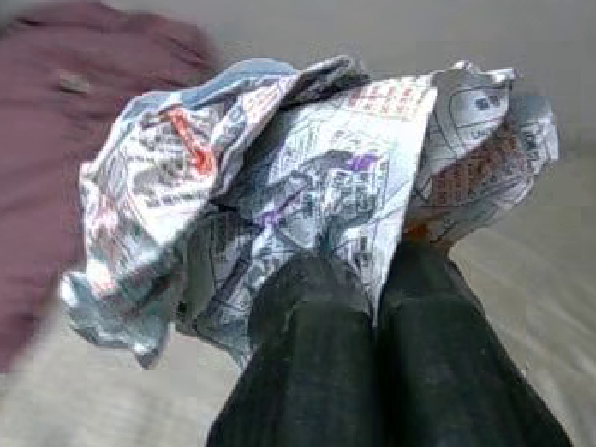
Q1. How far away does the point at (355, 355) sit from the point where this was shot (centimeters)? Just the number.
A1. 6.8

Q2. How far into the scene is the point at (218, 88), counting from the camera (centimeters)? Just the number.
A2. 12.5

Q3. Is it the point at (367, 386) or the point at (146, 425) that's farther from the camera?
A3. point at (146, 425)

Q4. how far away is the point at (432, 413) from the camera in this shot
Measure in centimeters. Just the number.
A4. 6.3

